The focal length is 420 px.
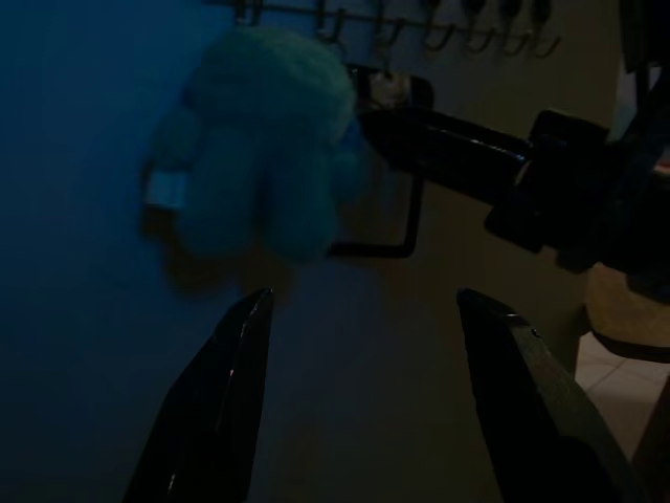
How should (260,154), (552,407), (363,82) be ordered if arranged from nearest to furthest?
(552,407)
(260,154)
(363,82)

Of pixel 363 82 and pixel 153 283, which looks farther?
pixel 363 82

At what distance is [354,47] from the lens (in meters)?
0.23

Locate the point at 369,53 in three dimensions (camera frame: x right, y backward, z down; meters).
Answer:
(0.018, -0.234, -0.109)

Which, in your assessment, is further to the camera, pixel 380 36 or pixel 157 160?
pixel 380 36

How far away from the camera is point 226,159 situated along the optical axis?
0.505 ft

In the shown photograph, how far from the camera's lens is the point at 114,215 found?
16.9 cm

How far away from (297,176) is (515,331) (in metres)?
0.10

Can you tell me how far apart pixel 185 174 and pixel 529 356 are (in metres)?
0.13

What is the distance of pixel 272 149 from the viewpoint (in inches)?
6.13

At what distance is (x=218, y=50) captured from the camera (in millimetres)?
162

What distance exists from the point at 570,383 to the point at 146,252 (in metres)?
0.16

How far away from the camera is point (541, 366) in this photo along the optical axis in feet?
0.25

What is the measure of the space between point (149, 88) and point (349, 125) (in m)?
0.08

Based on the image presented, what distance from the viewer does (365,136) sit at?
0.682ft

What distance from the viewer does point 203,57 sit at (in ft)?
0.55

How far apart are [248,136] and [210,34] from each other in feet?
0.21

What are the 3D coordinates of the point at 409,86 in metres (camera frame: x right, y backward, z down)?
(0.042, -0.243, -0.095)

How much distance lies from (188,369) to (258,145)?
0.10 meters

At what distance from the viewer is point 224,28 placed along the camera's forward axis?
185mm

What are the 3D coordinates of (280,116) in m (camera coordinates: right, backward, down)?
(-0.021, -0.154, -0.049)

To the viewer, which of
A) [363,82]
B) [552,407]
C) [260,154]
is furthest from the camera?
[363,82]
